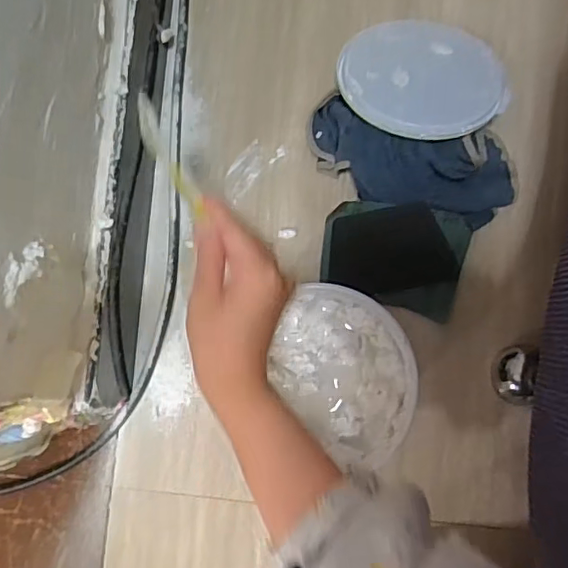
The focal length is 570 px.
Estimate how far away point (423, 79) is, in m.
0.538
